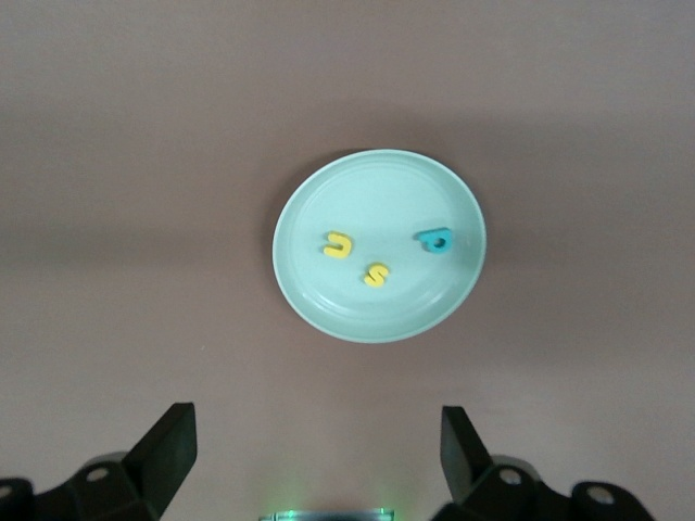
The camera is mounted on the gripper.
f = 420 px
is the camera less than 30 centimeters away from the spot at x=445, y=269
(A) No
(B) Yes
(A) No
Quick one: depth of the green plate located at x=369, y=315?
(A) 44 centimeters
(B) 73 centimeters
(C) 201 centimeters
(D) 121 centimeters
(A) 44 centimeters
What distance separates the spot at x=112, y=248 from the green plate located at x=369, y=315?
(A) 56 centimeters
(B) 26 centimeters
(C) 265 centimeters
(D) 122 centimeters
(B) 26 centimeters
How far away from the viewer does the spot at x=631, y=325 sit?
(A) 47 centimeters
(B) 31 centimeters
(A) 47 centimeters
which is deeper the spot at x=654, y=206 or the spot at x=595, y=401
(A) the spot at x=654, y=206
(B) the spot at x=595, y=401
(B) the spot at x=595, y=401
